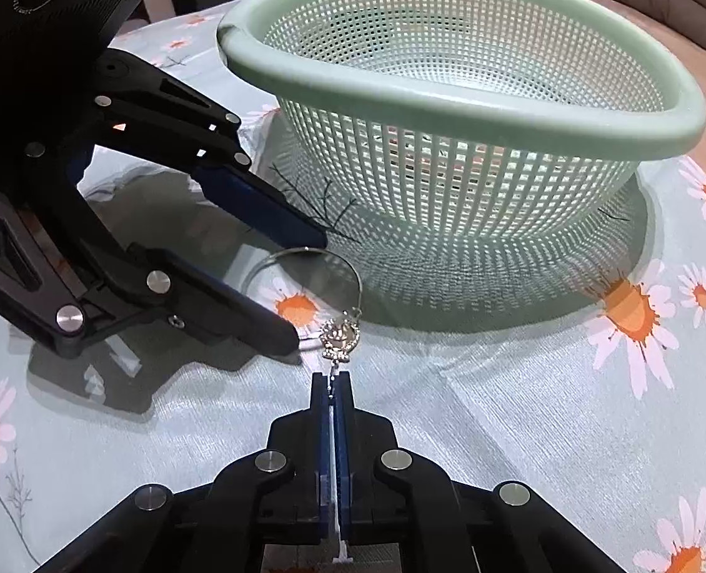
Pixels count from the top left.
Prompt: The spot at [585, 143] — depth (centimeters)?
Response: ~7.1 cm

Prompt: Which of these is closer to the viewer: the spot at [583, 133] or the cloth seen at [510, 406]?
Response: the spot at [583, 133]

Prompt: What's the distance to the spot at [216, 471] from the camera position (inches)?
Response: ~4.0 in

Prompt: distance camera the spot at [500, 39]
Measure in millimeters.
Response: ~203 mm

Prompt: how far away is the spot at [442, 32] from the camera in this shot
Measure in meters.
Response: ~0.213 m

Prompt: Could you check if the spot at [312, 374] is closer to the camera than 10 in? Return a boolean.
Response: true

